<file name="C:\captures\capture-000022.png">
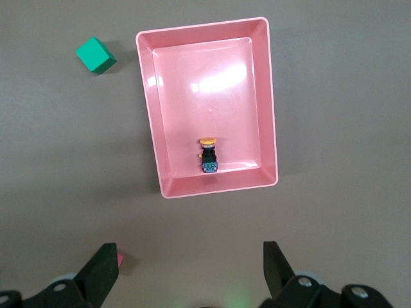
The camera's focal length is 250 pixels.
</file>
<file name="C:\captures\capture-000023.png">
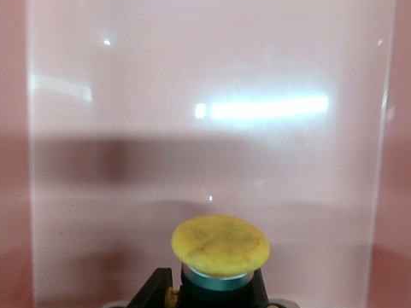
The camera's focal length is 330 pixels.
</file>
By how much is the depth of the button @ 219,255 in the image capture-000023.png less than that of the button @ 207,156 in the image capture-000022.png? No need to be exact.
17 inches
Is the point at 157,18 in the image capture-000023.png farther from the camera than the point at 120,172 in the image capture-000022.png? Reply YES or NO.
NO
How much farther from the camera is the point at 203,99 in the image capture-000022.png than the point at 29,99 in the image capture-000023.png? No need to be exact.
14 inches
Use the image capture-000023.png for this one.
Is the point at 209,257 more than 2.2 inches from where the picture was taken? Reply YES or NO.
YES
